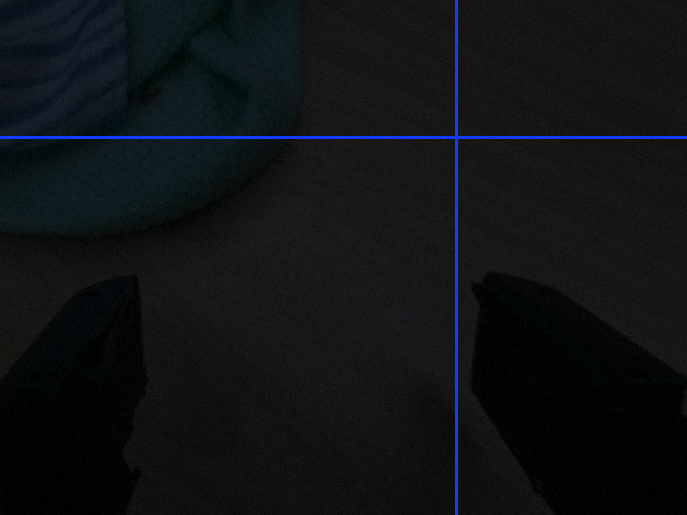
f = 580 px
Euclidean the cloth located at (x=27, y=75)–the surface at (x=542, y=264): 13.2cm.
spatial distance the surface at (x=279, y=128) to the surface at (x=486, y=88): 6.1cm.
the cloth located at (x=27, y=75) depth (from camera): 13.5cm.
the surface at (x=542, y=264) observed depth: 13.9cm.
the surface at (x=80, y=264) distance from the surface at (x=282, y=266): 4.6cm.
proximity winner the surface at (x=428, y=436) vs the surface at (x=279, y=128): The surface at (x=428, y=436).
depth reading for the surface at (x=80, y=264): 12.5cm.
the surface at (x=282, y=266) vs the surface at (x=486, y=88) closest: The surface at (x=282, y=266).
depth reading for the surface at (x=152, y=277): 12.6cm.
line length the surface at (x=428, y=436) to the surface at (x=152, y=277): 6.8cm.
